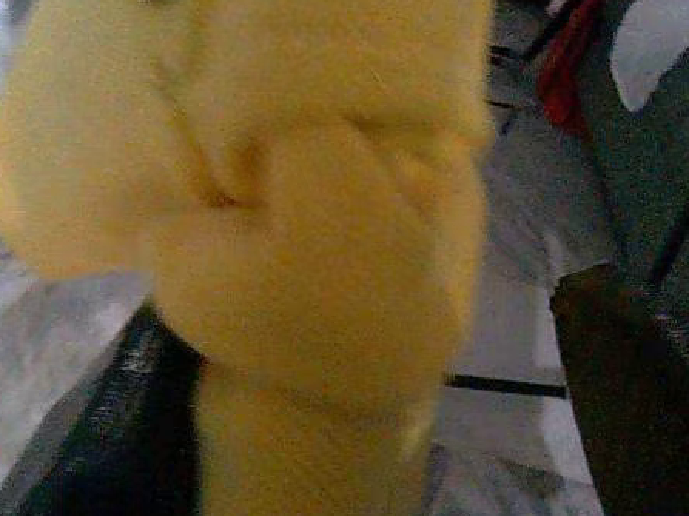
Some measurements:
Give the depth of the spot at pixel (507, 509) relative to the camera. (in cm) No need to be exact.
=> 78
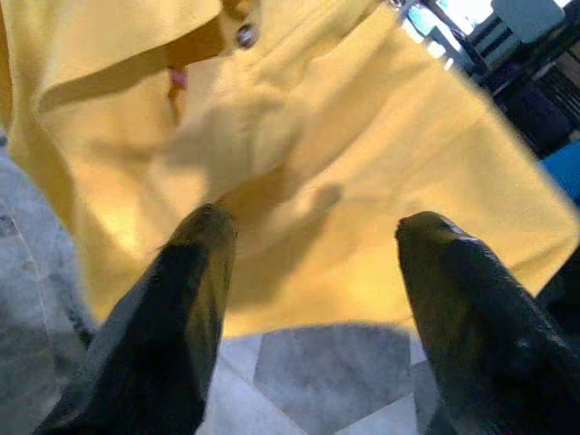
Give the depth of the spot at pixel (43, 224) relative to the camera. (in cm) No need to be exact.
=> 81
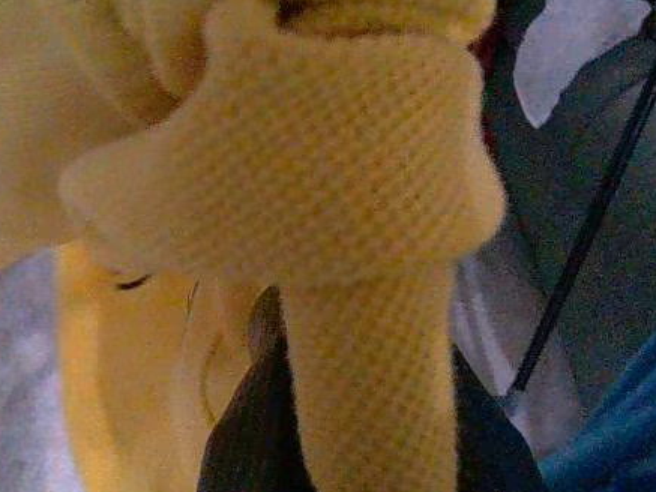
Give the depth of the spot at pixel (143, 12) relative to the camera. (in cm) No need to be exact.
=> 6
